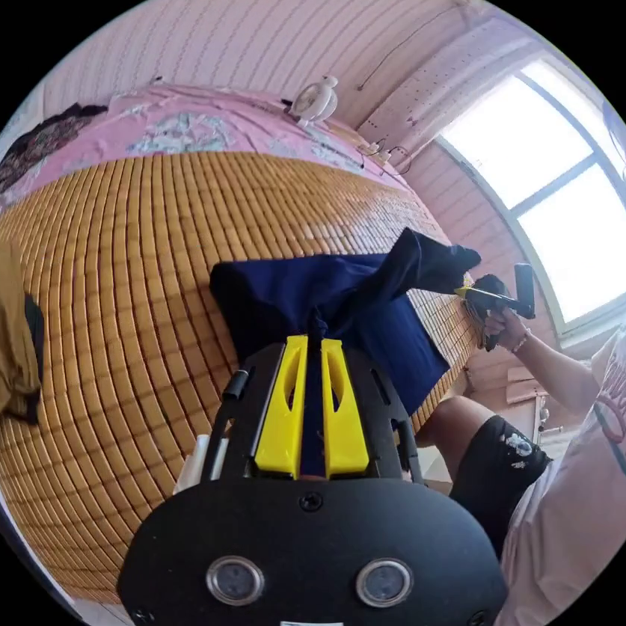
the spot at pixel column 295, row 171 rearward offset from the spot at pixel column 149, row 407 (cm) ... 40.6
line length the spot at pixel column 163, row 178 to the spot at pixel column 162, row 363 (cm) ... 43.2
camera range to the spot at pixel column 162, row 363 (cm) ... 23.2
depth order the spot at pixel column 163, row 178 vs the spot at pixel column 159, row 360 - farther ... spot at pixel column 163, row 178
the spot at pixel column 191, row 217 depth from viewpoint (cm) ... 35.5
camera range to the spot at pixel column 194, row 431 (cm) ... 21.6
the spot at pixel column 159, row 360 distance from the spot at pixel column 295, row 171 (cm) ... 65.4
